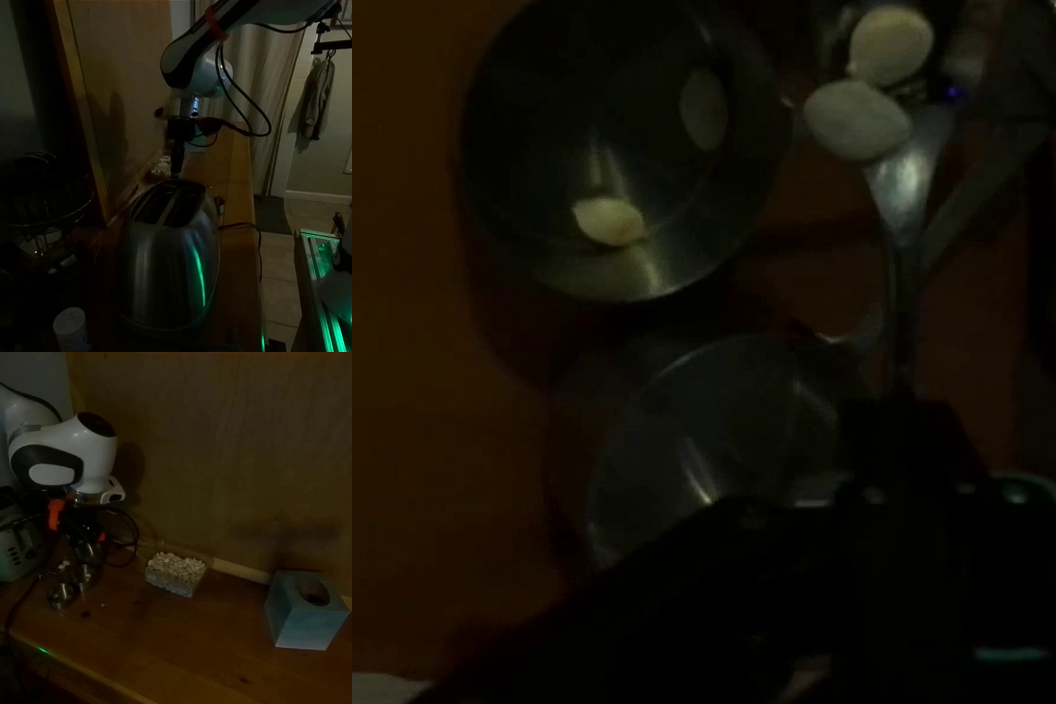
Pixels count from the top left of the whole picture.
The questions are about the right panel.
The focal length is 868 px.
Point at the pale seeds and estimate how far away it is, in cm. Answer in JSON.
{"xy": [858, 121], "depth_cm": 13.8}
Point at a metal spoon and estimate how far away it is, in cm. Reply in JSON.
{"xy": [903, 186], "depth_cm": 14.4}
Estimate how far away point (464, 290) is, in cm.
22.3
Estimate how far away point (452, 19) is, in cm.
19.5
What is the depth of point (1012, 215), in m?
0.270
